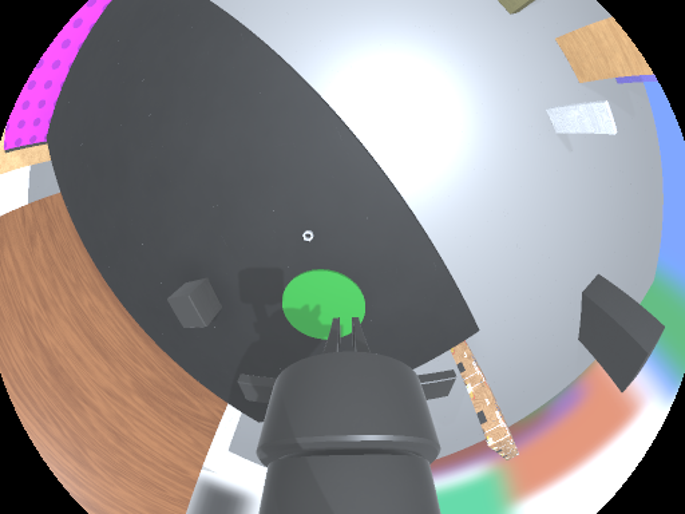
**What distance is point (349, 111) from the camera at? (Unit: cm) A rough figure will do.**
about 91 cm

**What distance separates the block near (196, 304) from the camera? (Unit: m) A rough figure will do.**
about 0.22 m

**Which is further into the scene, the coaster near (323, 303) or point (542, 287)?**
point (542, 287)

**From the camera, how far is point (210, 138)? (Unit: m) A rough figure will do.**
about 0.19 m

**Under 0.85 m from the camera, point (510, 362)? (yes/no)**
no

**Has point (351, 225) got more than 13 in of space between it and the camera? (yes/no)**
no

